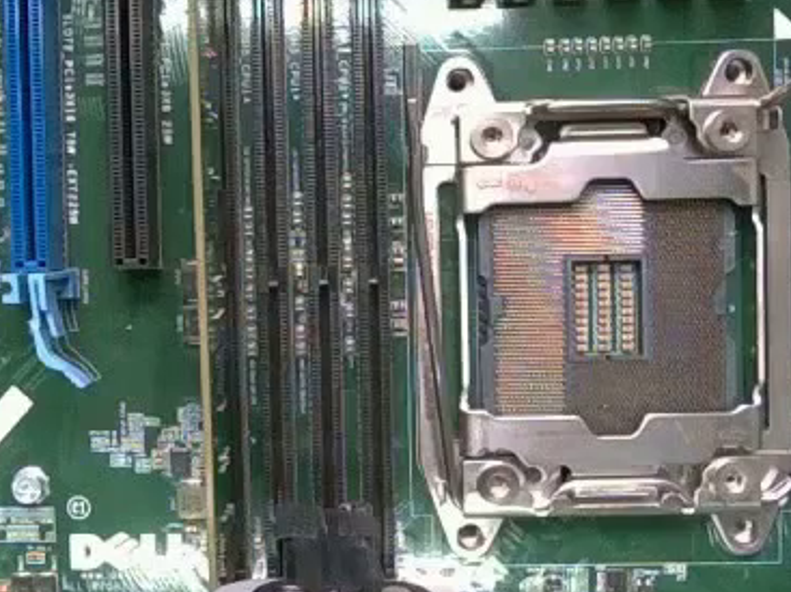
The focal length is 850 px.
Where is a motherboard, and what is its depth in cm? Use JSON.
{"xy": [136, 455], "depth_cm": 18.0}
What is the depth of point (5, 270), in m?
0.182
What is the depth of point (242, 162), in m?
0.176
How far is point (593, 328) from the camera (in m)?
0.173
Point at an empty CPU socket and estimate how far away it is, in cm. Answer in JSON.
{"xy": [611, 302], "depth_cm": 17.4}
